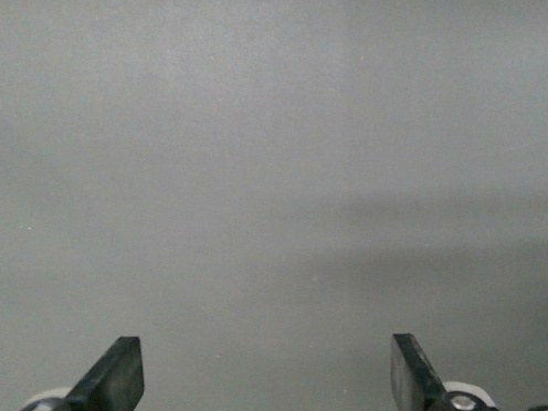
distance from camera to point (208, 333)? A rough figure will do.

About 0.61 m

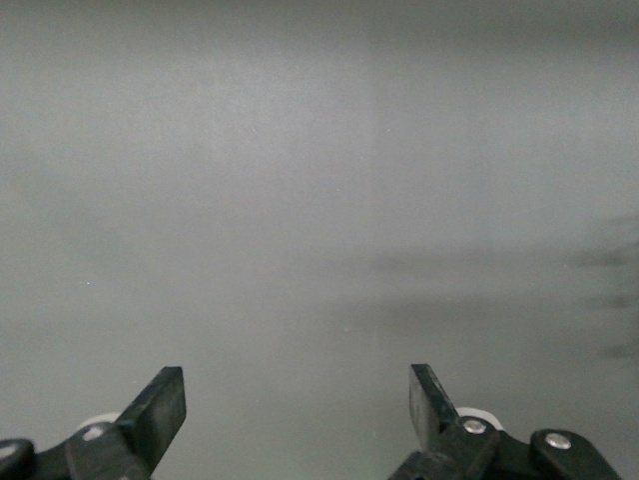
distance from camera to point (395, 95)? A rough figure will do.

About 0.51 m

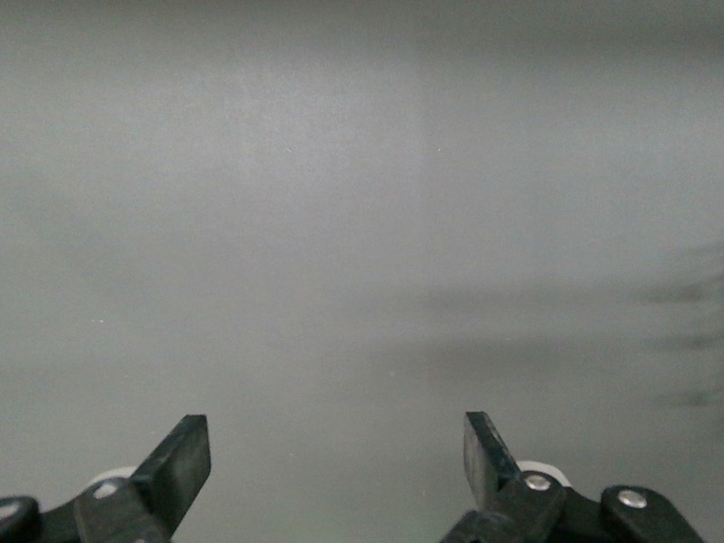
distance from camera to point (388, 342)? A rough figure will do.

About 0.57 m

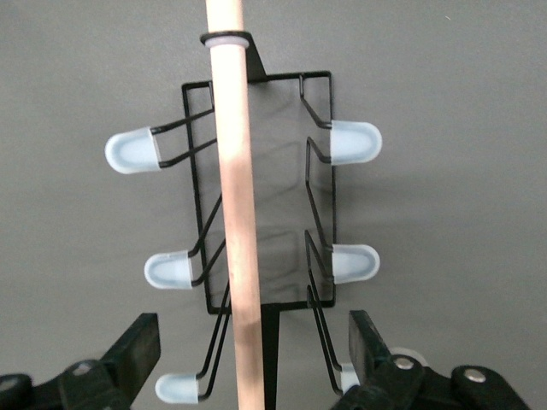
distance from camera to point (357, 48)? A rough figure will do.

About 0.28 m

